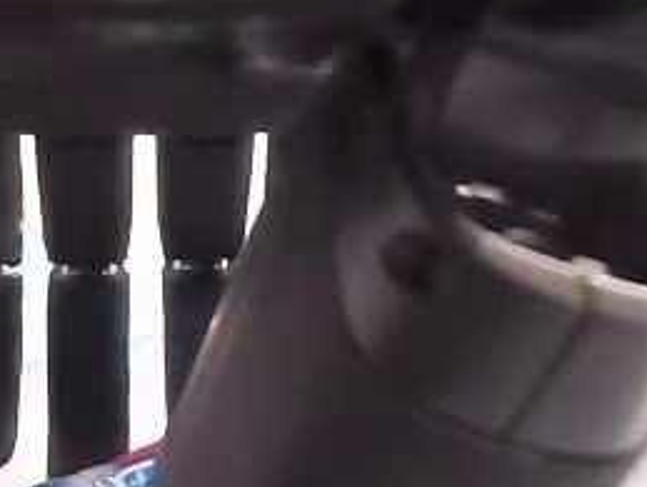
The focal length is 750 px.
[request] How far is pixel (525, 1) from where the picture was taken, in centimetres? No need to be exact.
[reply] That's 6 centimetres.
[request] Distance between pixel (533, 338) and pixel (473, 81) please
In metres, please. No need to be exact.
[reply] About 0.02 metres, straight-line.
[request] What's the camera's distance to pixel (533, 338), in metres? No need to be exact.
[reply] Around 0.06 metres.
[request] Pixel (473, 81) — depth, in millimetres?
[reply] It's roughly 57 millimetres from the lens.
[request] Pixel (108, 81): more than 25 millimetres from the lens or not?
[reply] yes
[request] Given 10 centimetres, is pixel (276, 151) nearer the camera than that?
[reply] yes
